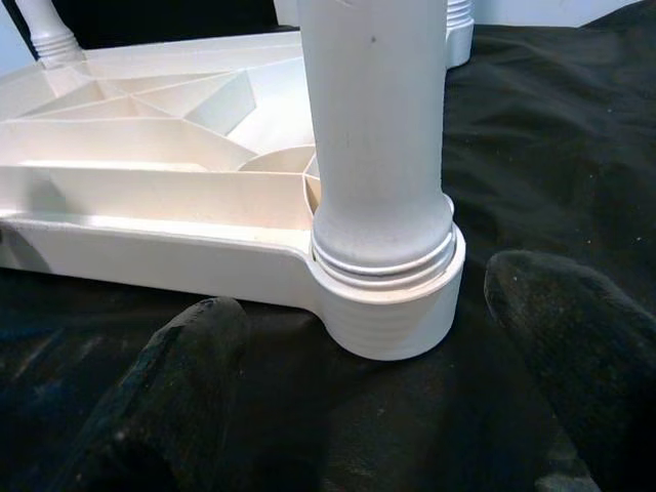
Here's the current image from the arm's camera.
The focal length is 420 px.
### Can you tell me whether the spot at pixel <103, 302> or the spot at pixel <46, 401> is closer to the camera?
The spot at pixel <46, 401>.

### Can you tell me whether the spot at pixel <562, 288> or the spot at pixel <435, 215> is closer to the camera?
The spot at pixel <562, 288>.

### Can you tell me whether the spot at pixel <428, 445> or the spot at pixel <393, 363> is closer to the camera?
The spot at pixel <428, 445>.

### Distance of the spot at pixel <19, 459> from the lens, in mm?
140 mm.

